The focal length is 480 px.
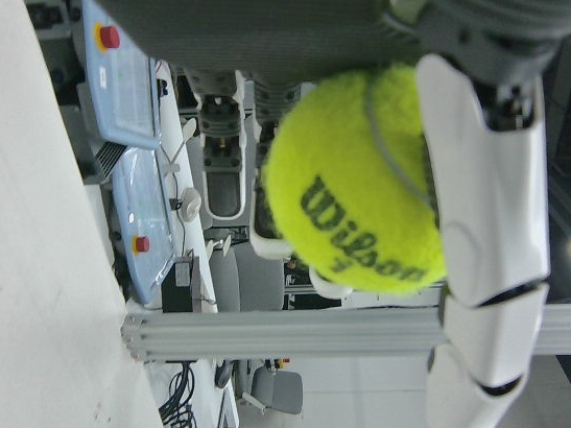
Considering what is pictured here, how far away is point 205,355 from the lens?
2.126 feet

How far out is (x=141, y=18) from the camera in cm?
8.5

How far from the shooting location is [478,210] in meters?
0.08

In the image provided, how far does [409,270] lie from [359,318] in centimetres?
53.1

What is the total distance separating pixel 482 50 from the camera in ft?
0.22

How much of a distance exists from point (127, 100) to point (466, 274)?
0.69 m

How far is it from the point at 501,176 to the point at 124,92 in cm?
69.1

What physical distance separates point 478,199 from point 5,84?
0.45m

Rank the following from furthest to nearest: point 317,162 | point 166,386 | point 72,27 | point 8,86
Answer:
1. point 166,386
2. point 72,27
3. point 8,86
4. point 317,162

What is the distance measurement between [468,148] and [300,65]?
0.04 meters

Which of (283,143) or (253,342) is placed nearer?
(283,143)

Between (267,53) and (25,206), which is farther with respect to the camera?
(25,206)

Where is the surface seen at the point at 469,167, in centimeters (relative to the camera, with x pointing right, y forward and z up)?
(2.9, 7.6, 0.7)

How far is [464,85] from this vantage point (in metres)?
0.07

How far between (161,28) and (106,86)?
1.948 ft

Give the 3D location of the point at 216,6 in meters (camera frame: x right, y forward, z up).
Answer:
(-0.012, 0.080, 0.035)

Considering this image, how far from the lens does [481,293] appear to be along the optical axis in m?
0.08

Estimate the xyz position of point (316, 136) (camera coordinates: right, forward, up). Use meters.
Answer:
(0.007, 0.103, 0.017)

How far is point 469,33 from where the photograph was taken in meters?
0.07

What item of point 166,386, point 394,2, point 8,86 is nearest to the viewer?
point 394,2

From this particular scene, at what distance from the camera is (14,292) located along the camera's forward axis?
1.377 ft

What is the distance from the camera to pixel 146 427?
0.72m
